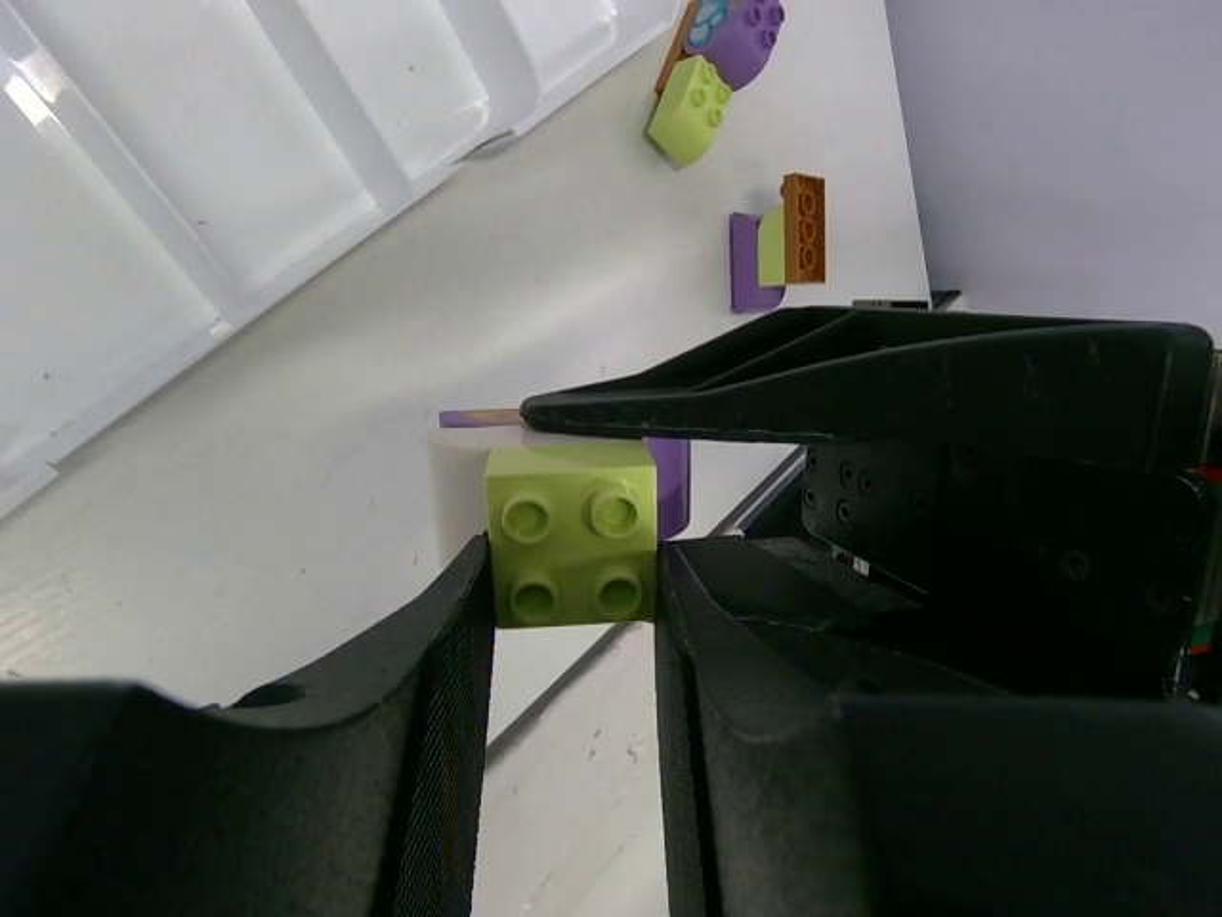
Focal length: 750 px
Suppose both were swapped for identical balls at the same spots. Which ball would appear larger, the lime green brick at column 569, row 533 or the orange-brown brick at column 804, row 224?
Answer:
the lime green brick
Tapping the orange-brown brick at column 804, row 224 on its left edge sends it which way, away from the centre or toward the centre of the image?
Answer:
away from the centre
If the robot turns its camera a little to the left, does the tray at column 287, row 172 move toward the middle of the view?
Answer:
yes
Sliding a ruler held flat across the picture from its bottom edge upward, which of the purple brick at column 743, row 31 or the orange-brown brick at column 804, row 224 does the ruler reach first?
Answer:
the orange-brown brick
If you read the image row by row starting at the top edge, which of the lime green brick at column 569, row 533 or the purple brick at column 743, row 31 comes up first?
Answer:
the purple brick
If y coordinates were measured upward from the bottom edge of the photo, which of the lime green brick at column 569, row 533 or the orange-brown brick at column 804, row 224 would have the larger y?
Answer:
the orange-brown brick
